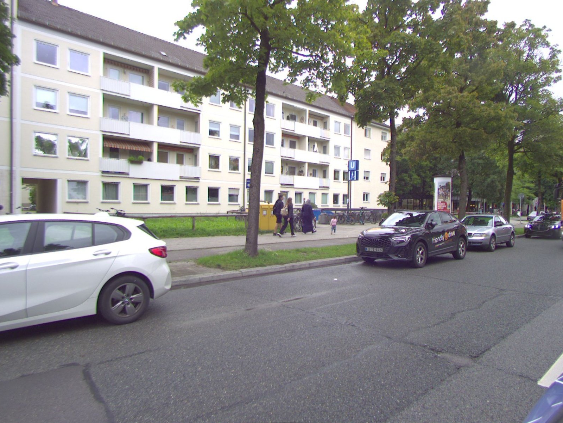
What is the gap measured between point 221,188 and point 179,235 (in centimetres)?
1925

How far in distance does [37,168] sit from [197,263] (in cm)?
2065

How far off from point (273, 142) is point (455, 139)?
21.3 meters

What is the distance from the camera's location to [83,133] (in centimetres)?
2502

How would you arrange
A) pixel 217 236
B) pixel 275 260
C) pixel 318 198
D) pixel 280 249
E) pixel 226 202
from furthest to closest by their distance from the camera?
pixel 318 198 → pixel 226 202 → pixel 217 236 → pixel 280 249 → pixel 275 260

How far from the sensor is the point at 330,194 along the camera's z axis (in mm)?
43045

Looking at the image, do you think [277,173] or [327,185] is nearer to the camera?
[277,173]

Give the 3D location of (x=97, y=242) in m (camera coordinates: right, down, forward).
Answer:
(-2.39, 0.39, 4.58)

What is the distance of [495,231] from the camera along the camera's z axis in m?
13.3

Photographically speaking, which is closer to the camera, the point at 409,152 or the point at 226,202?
the point at 409,152

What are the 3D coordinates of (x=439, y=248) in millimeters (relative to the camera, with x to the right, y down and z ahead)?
(4560, 1026, 10032)

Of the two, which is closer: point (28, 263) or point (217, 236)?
point (28, 263)

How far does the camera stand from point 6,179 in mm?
22290

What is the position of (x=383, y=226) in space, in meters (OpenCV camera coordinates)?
(3.00, 0.42, 10.25)

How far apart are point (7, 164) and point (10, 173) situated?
0.54 metres

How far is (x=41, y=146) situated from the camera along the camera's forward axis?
2345 centimetres

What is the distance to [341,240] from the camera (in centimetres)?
1465

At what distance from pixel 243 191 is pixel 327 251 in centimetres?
2369

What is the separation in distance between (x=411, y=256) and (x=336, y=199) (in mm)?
39204

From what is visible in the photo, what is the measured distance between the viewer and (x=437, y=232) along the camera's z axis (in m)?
9.86

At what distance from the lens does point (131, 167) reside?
89.1ft

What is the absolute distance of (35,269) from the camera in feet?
13.3

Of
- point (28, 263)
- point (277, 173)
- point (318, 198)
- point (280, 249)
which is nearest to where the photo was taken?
point (28, 263)
